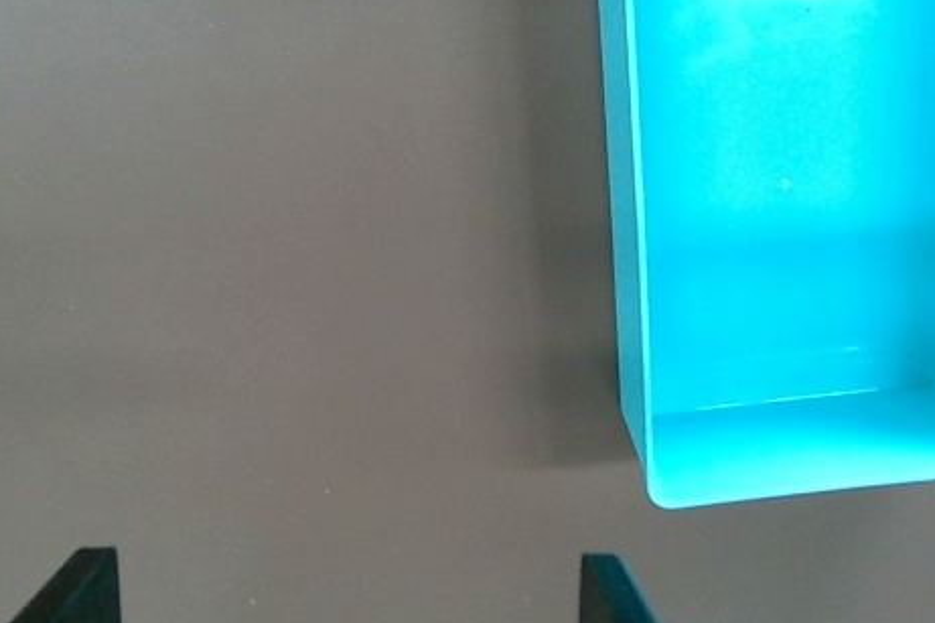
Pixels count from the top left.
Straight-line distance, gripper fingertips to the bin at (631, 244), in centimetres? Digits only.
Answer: 31.6
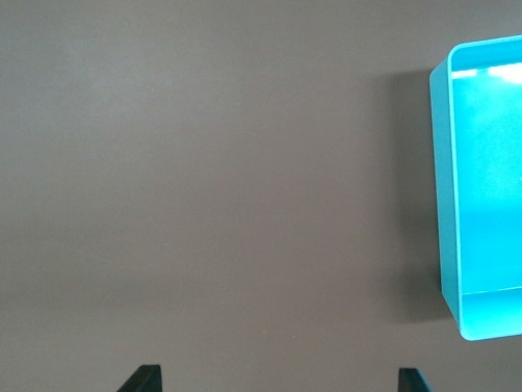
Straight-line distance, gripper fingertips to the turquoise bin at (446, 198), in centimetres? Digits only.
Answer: 36.4
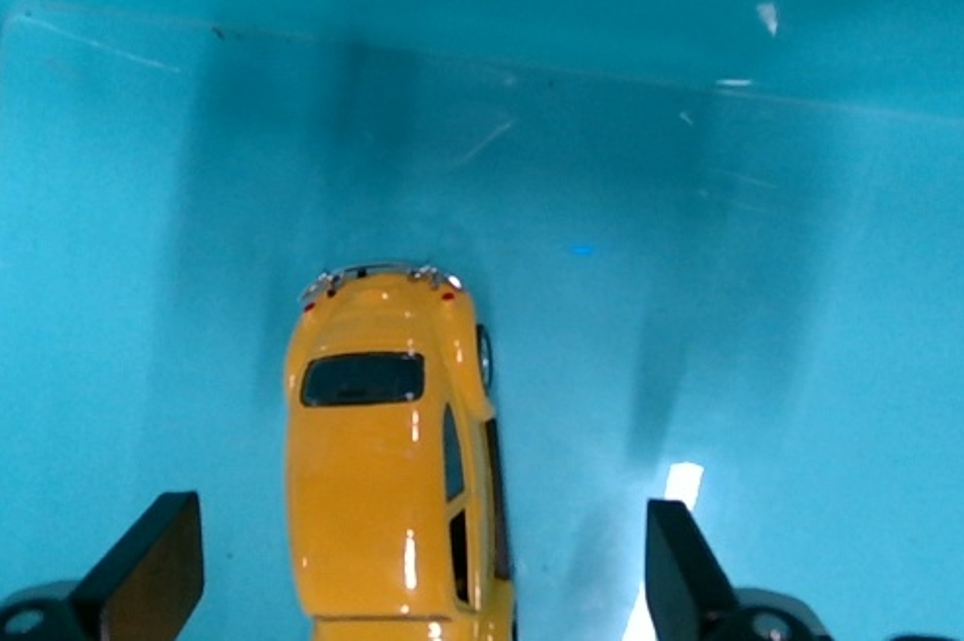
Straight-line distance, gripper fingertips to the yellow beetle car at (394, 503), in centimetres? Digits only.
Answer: 1.8
